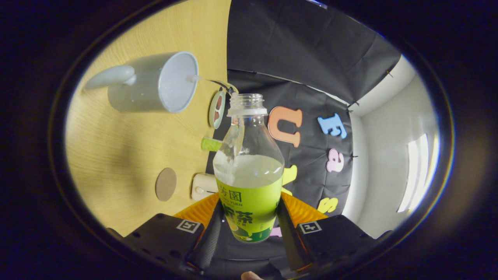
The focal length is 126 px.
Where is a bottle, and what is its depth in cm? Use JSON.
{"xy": [249, 171], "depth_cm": 9.1}
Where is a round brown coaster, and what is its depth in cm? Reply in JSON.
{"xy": [166, 184], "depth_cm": 28.9}
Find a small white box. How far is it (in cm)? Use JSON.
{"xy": [203, 187], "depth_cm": 46.3}
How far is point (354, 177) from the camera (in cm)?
109.7
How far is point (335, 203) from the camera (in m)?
0.972
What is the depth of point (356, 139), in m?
1.202
